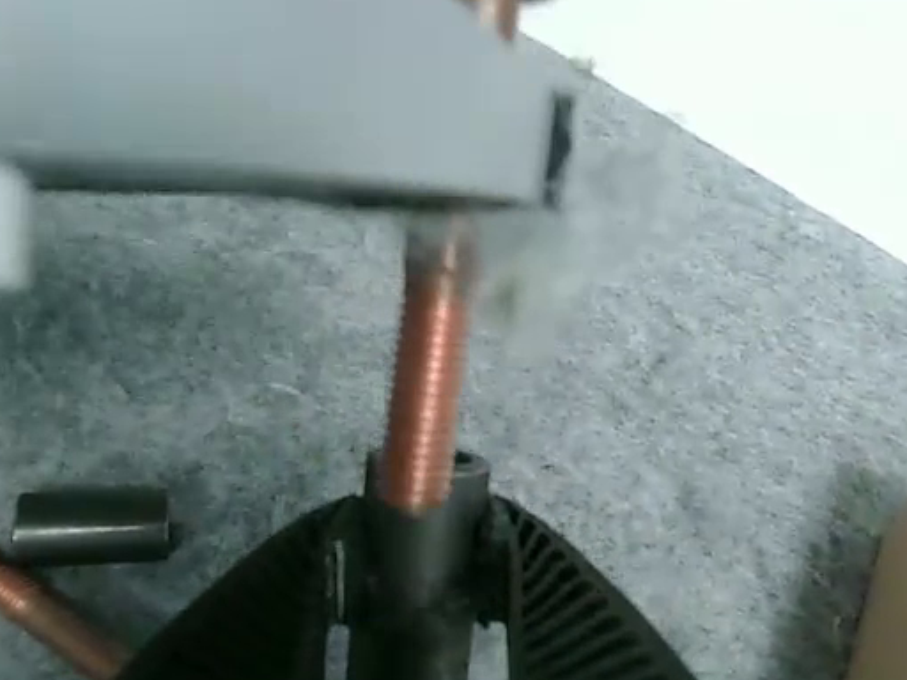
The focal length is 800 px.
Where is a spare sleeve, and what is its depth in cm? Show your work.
Position in the image: (93, 523)
Opposite edges: (90, 488), (92, 564)
Apparent span = sqrt((92 - 90)^2 + (564 - 488)^2) = 76 px
True span: about 1.8 cm
Depth = focal length * true span / apparent span = 800 * 1.8 / 76 = 18.9 cm
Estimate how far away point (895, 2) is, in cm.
37.3
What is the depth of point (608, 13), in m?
0.453
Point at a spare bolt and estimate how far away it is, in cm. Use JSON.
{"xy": [25, 606], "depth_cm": 17.9}
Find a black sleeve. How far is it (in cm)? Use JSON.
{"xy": [410, 622], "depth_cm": 11.5}
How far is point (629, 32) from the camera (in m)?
0.452
